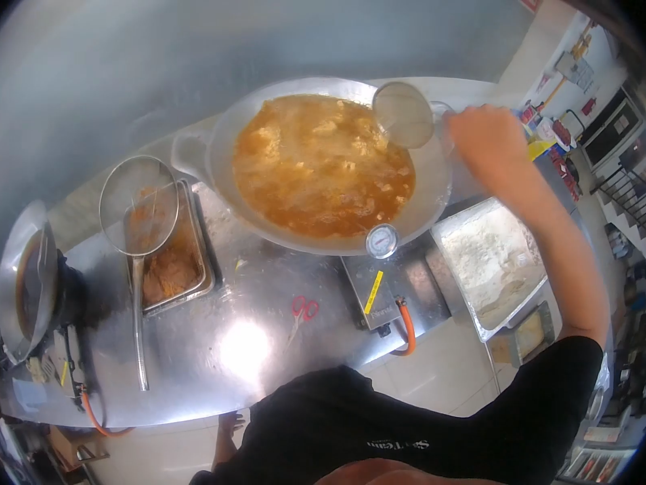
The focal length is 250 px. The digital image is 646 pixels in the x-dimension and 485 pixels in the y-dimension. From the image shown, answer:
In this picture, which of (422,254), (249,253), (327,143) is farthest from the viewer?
(422,254)

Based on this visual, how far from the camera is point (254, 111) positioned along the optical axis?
533 millimetres

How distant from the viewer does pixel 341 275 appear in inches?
26.80

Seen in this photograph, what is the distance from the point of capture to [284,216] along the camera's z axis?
465mm

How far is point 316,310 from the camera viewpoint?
0.629 metres

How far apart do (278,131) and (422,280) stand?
0.581 m

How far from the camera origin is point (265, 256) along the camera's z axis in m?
0.668

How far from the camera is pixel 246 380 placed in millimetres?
549

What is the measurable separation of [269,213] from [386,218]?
9.12 inches

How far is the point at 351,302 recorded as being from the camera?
66.0 cm

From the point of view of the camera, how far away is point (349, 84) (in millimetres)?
565

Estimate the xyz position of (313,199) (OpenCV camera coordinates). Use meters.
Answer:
(-0.019, -0.084, 0.484)

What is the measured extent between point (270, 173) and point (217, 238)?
303 millimetres

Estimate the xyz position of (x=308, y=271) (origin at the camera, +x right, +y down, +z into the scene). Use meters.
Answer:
(-0.040, 0.079, 0.666)

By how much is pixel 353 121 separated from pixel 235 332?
0.615m

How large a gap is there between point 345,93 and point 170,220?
625 mm

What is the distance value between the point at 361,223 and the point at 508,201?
1.030 ft

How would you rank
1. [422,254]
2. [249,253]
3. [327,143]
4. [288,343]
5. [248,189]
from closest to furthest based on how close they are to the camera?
[248,189]
[327,143]
[288,343]
[249,253]
[422,254]

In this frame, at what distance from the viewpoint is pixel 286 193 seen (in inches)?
18.93

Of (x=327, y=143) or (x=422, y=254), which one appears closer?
(x=327, y=143)

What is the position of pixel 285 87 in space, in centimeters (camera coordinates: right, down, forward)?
(-9.7, -41.9, 57.2)

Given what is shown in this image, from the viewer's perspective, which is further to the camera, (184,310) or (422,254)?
(422,254)
